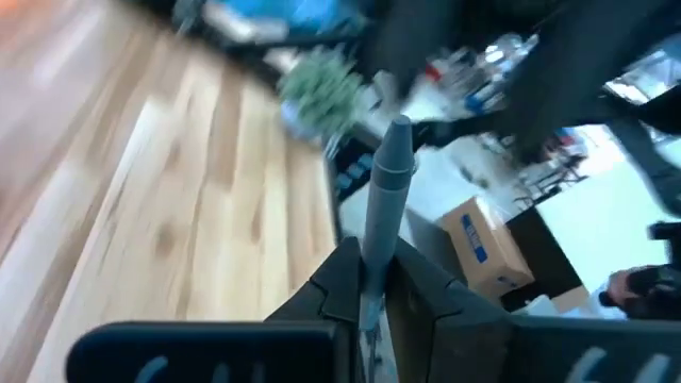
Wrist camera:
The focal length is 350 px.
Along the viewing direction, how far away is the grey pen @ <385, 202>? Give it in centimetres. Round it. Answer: Somewhere near 8 cm.
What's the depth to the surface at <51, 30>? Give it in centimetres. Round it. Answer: Approximately 41 cm.
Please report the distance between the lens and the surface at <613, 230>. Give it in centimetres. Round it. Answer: The camera is 292 cm from the surface at <613, 230>.
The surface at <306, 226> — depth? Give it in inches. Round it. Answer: The surface at <306, 226> sits about 21 in away.
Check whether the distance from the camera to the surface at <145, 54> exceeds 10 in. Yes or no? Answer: Yes
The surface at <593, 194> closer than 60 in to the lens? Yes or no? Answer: No
